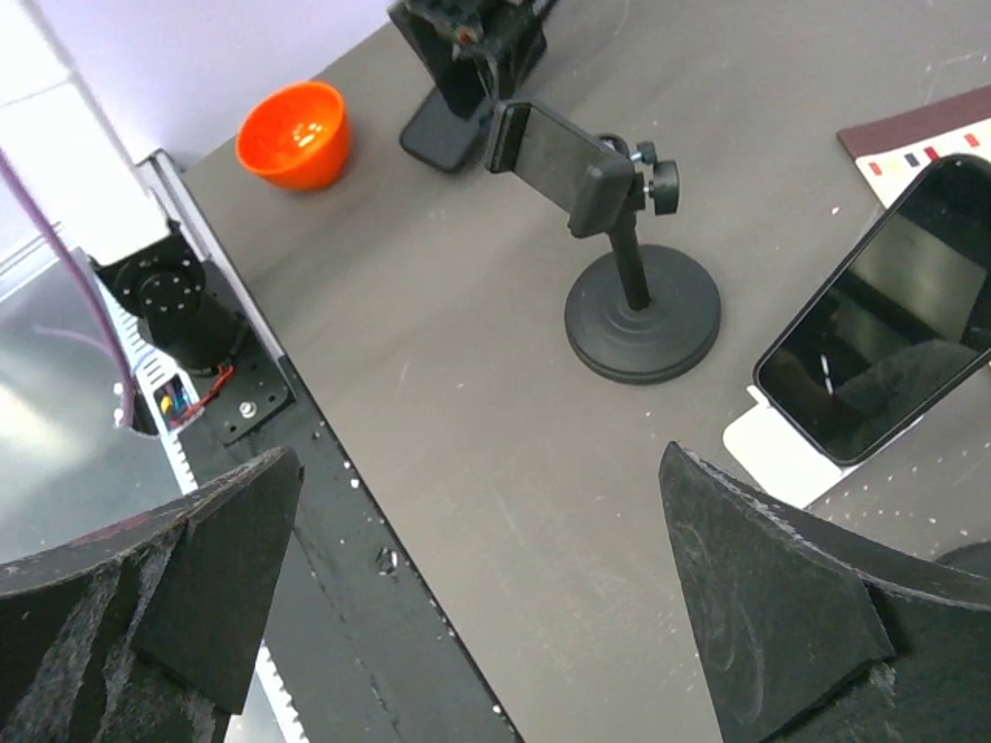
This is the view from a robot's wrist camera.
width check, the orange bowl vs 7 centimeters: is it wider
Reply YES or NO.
YES.
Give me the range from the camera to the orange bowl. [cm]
60.2 centimeters.
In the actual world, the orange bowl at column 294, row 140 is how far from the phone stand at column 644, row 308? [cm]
39.7 centimeters.
